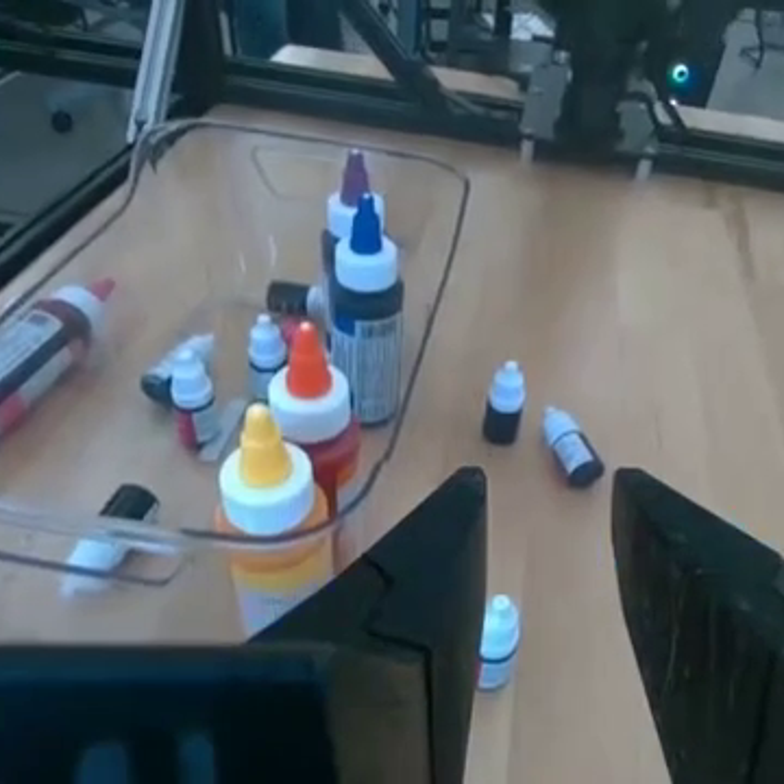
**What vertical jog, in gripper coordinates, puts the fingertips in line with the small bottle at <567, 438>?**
9.0 centimetres down

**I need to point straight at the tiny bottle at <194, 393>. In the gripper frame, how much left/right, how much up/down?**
14.5 centimetres left; 5.7 centimetres down

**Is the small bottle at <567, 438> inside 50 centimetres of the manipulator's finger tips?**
Yes

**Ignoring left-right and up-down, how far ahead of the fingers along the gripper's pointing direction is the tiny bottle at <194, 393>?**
20.2 centimetres

